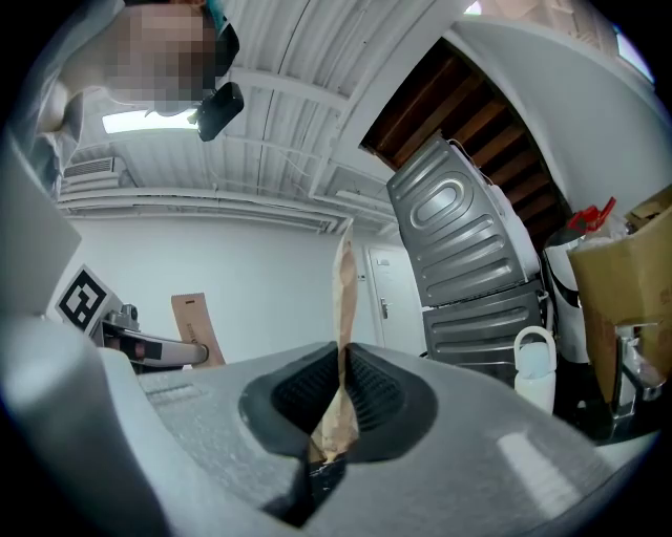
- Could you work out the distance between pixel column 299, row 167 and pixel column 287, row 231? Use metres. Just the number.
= 0.9
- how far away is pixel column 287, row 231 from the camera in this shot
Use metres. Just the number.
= 2.2
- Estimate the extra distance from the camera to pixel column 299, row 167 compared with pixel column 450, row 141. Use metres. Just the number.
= 1.1
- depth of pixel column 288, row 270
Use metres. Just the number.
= 2.0
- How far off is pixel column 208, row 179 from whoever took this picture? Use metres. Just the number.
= 1.5
